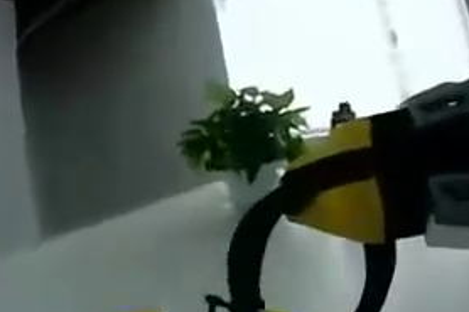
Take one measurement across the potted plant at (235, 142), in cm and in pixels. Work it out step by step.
Real size ≈ 30.4 cm
Endpoints: (208, 171), (282, 93)
Size in the image = √((282 - 208)² + (171 - 93)²) = 108 px
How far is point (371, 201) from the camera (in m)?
0.140
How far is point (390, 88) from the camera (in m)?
1.990
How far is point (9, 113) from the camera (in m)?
2.626
